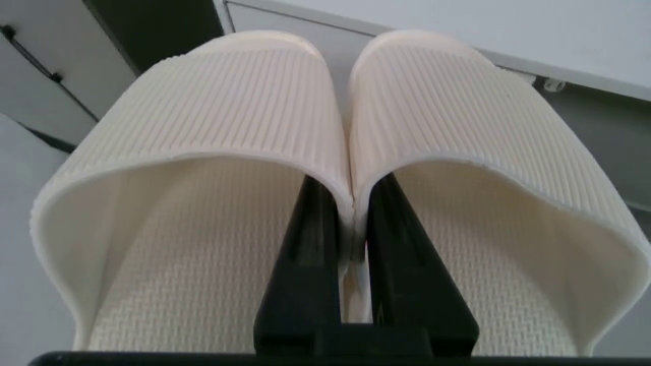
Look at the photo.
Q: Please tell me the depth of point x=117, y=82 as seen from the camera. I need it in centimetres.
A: 51.9 centimetres
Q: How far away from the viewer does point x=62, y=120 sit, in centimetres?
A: 70.5 centimetres
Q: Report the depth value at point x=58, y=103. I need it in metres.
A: 0.638 metres
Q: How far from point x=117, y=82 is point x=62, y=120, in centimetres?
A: 30.1 centimetres
